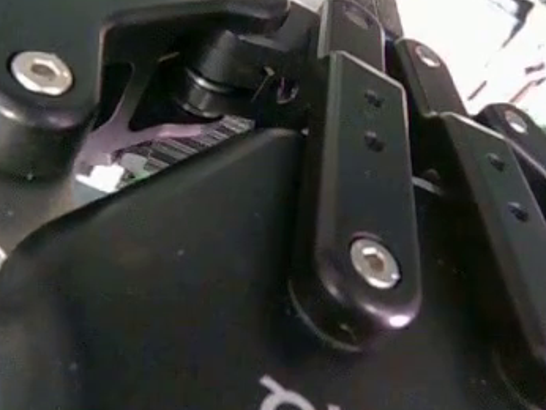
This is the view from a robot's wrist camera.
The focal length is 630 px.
**What's the camera depth reading for point x=258, y=248? Measure in cm.**
approx. 6.7 cm

**In terms of depth, which comes first from the camera: point x=411, y=48 or point x=379, y=95?**
point x=379, y=95

**Could you check if point x=494, y=309 is closer to the camera than 6 cm?**
no

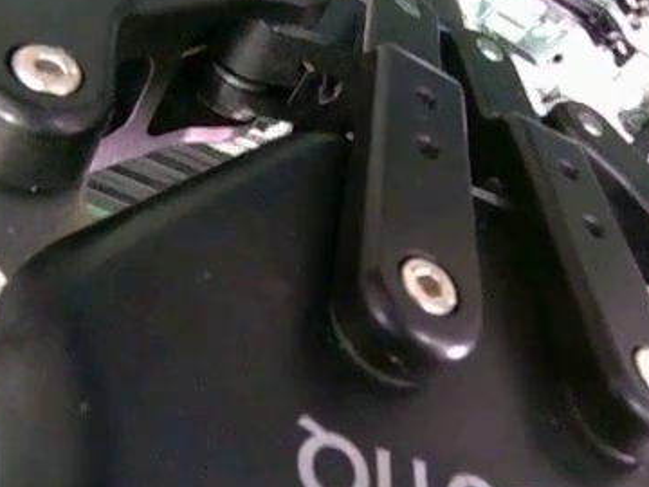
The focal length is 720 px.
**What's the camera depth reading for point x=507, y=287? Measure in cm.**
approx. 8.0 cm

**In terms of depth, which comes first from the camera: point x=530, y=385 or point x=390, y=58?**
point x=530, y=385

**Could you check if point x=534, y=36 is closer to the camera than 50 cm?**
yes

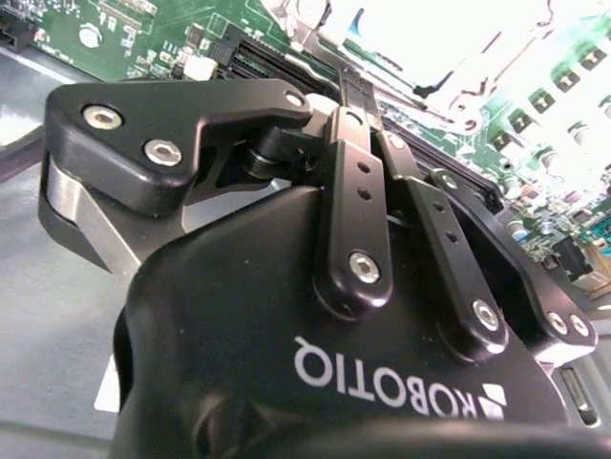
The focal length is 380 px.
**What's the camera depth reading for point x=465, y=76? Measure in cm.**
approx. 14.0 cm

**In terms of depth, which comes first from the camera: point x=609, y=221 or point x=353, y=239?**
point x=353, y=239

**Could you check if point x=454, y=289 is closer to the camera than 10 cm?**
yes

